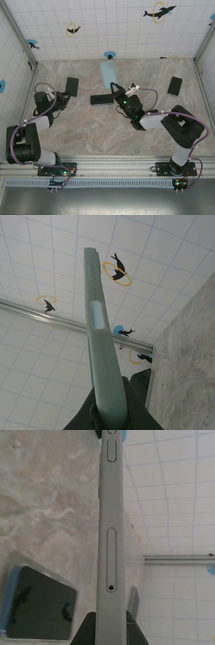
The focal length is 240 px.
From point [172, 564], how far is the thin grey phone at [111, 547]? ~94.6 centimetres.
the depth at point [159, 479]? ~60.0 centimetres.
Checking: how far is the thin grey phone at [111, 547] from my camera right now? ~8.2 centimetres.
